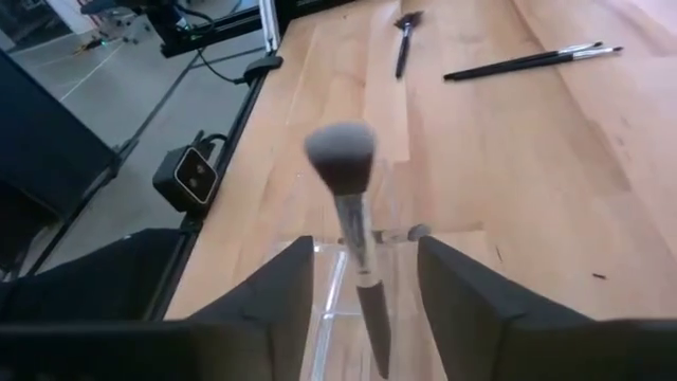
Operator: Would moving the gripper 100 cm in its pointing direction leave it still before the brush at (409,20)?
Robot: no
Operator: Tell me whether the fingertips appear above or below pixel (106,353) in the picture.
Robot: above
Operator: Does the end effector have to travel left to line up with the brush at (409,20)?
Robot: no
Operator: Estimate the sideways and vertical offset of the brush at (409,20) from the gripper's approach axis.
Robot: 9.0 cm to the right, then 11.2 cm up
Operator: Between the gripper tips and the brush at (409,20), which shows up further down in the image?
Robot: the gripper tips
